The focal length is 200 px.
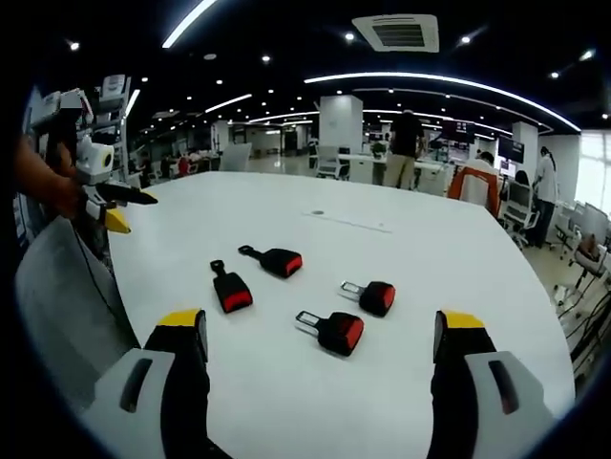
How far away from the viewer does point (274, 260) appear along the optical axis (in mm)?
384

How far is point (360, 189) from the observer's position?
46.21 inches

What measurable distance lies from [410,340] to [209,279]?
373 mm

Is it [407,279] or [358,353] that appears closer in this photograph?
[358,353]

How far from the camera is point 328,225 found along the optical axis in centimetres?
63.5

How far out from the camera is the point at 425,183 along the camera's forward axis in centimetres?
331.1

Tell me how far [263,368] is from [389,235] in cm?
48.5

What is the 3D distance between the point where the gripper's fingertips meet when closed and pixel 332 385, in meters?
0.13

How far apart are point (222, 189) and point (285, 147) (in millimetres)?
5775

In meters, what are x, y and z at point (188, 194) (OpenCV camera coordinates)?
(-0.791, -0.190, 1.116)

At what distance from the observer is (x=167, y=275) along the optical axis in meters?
0.35

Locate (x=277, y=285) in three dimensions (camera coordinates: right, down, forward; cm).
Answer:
(-6.3, 11.3, 35.6)

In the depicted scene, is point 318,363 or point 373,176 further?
point 373,176

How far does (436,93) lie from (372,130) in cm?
278.2

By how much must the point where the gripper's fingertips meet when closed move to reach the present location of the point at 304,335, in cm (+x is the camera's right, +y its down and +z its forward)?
(-1.4, 9.3, 12.5)

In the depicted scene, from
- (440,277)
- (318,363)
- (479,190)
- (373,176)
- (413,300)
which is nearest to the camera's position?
(318,363)

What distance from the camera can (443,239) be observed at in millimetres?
524

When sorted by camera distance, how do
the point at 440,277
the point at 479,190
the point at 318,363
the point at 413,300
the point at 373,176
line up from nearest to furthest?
the point at 318,363
the point at 413,300
the point at 440,277
the point at 479,190
the point at 373,176

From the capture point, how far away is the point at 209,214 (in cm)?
73.9

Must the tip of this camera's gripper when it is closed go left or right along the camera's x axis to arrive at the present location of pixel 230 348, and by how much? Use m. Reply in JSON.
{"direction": "left", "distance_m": 0.113}

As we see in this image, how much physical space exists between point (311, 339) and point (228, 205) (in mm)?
758

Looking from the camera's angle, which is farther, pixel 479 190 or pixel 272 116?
pixel 272 116

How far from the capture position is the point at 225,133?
6.42 m

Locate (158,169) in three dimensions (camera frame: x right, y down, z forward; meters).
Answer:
(-4.504, -1.595, 4.490)

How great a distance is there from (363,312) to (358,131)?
623.6 cm

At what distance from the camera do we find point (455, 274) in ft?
1.17

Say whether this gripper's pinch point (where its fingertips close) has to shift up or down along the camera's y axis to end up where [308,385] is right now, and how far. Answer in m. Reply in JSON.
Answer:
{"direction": "down", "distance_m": 0.122}
